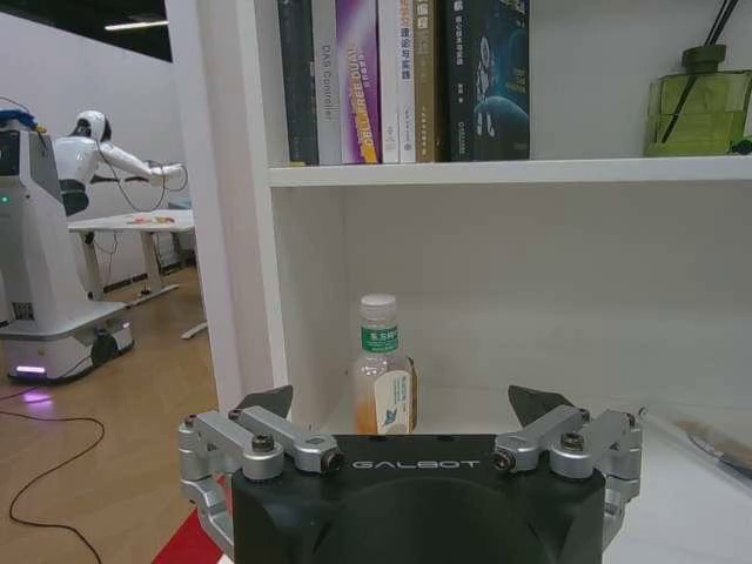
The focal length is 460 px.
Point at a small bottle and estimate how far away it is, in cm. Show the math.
Position in the image: (382, 370)
Edge pixels: (353, 365), (410, 362)
Apparent span = √((410 - 353)² + (365 - 362)²) = 57 px
True span ≈ 6.3 cm
Distance = focal length × true span / apparent span = 460 × 6.3 / 57 = 50.8 cm
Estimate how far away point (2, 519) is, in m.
1.52
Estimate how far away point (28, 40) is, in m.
3.45
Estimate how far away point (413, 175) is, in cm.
41.5
